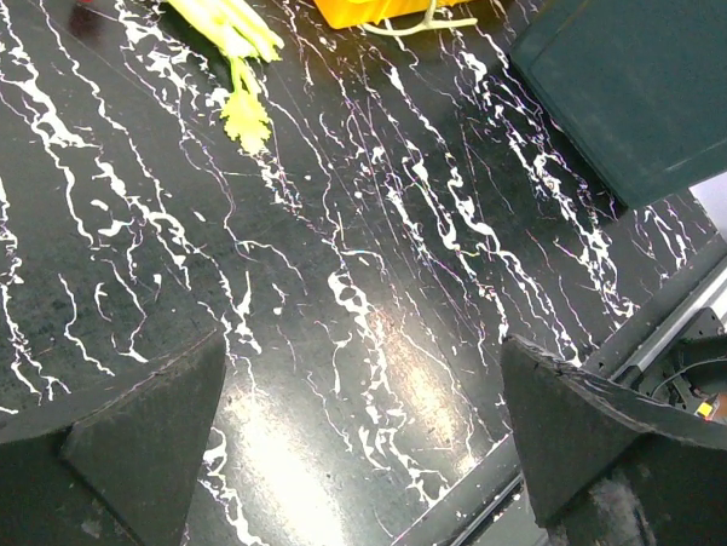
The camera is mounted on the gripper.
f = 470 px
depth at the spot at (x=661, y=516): 6.5 cm
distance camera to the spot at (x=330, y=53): 47.8 cm
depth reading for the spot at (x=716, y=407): 54.9 cm
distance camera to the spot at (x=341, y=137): 44.9 cm
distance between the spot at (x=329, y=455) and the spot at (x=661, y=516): 30.9 cm
